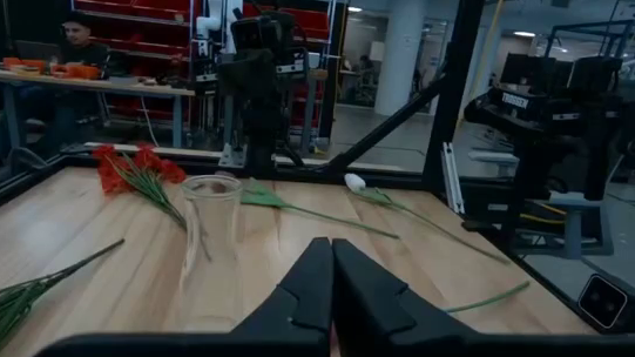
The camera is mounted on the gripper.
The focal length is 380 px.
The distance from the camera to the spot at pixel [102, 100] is 340.1 centimeters.
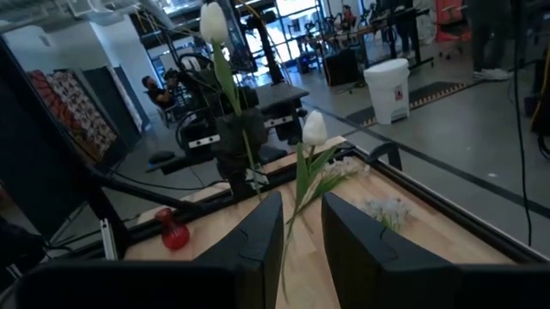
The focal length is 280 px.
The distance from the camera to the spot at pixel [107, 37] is 502.4 centimeters.
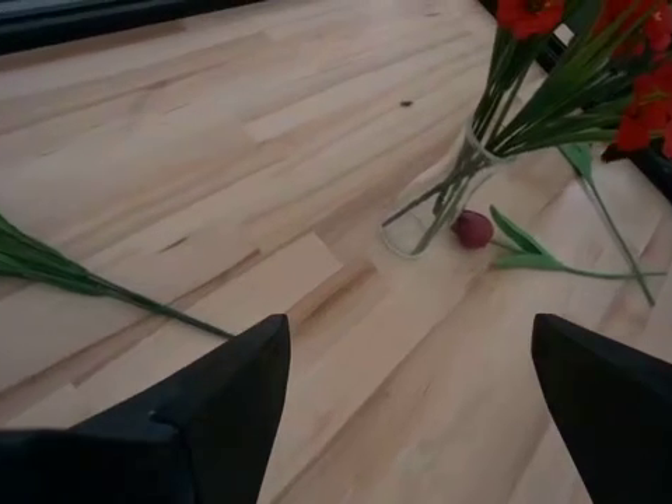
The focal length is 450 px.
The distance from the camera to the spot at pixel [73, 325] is 30.7 centimeters.
